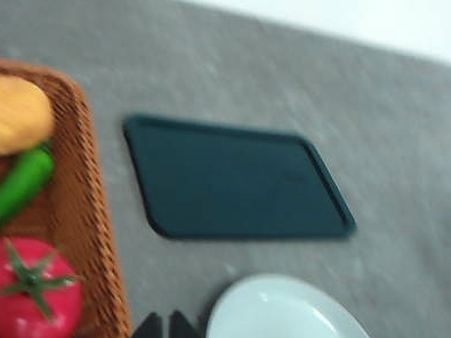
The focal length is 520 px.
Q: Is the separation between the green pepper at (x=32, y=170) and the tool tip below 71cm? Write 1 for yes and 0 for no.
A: 1
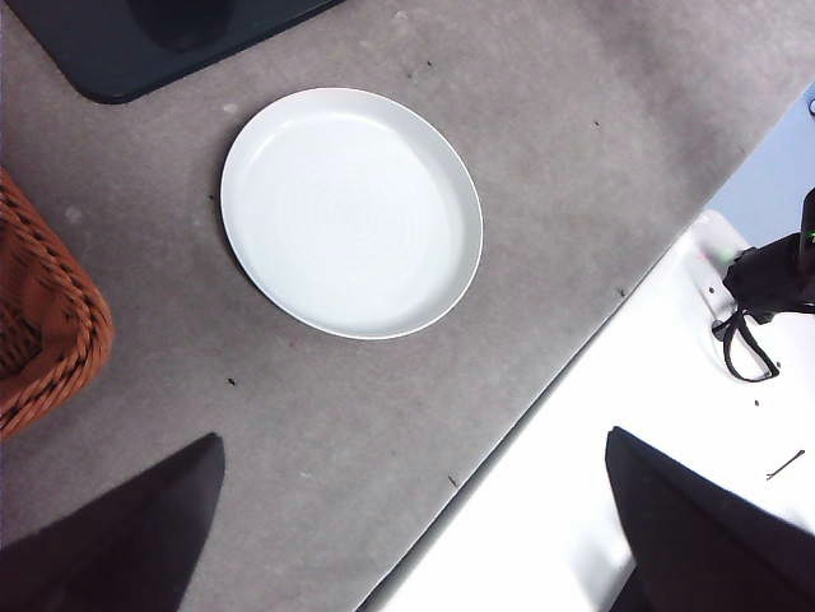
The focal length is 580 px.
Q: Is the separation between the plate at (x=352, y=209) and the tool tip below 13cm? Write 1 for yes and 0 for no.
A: 0
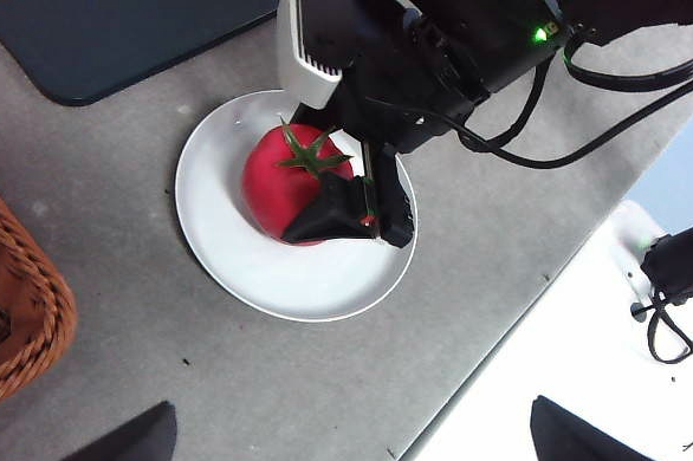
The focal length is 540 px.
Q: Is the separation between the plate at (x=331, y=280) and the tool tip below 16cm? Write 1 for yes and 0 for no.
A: 0
